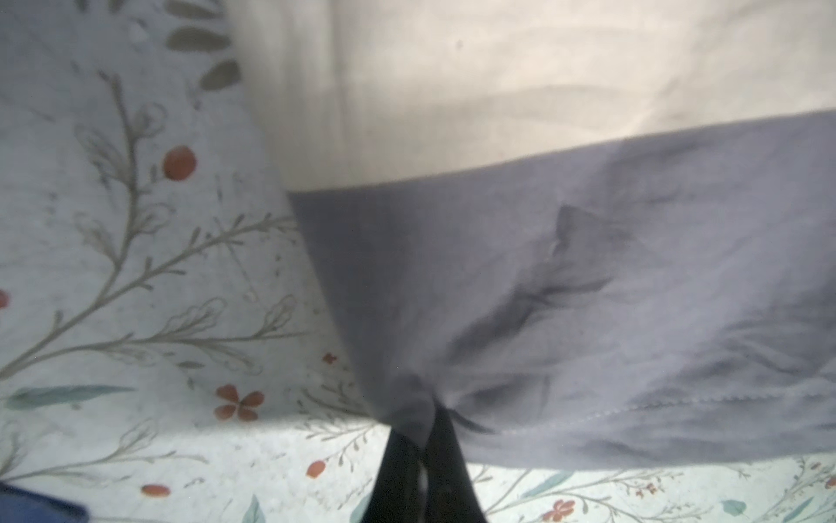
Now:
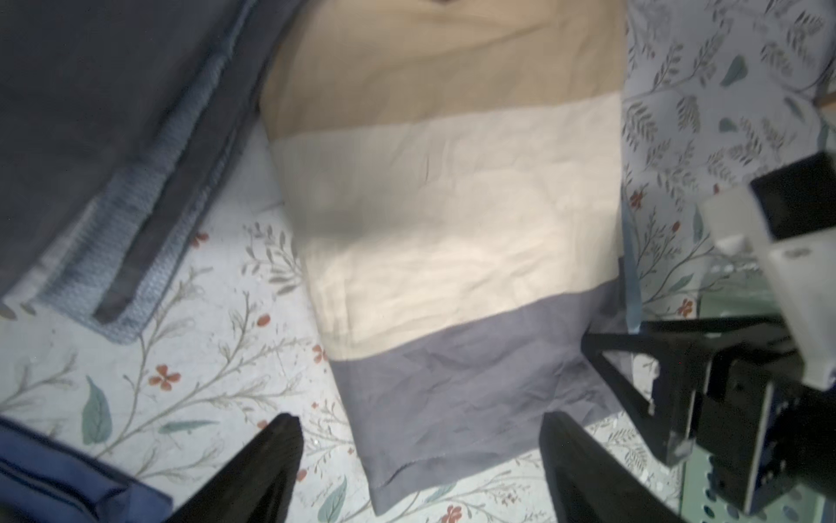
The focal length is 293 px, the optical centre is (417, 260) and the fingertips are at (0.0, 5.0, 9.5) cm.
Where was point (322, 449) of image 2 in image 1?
[350, 431]
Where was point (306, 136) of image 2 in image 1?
out of view
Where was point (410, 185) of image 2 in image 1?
out of view
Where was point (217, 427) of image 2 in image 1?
[132, 398]
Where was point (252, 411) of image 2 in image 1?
[200, 368]
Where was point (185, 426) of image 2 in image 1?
[63, 396]
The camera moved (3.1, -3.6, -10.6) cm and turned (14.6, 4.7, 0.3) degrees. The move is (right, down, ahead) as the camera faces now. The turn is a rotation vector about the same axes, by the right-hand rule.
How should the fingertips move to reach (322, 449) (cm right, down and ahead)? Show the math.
In image 1: (350, 431)
Lens distortion: small
With the camera's turn undone = (350, 431) rotated by (-14.6, -4.7, -0.3) degrees = (307, 559)
Disparity in y = 559 - 449 = 110 px
Pixels from centre = 559 - 260 = 299 px
Depth = (focal length * move down - pixels from centre * move ahead) / disparity = (293 * (-3.6) - 299 * (-10.6)) / 110 = (-1054.8 - (-3169.4)) / 110 = 2114.6 / 110 = 19.2 cm
Right of the camera ≈ -6.2 cm
Down from the camera ≈ 11.6 cm
From the fingertips = (right, down, depth) - fingertips = (-6.2, 11.6, 19.2) - (0.0, 5.0, 9.5) = (-6.2, 6.6, 9.7) cm
Is that point where the fingertips would close? no
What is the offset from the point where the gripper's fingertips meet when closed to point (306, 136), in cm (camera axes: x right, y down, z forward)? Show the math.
In image 1: out of view, so can't triangulate
Estimated depth ≈ 14.5 cm
Right of the camera ≈ -5.5 cm
Down from the camera ≈ -5.7 cm
From the fingertips = (right, down, depth) - fingertips = (-5.5, -5.7, 14.5) - (0.0, 5.0, 9.5) = (-5.5, -10.7, 5.0) cm
Is that point where the fingertips would close? no
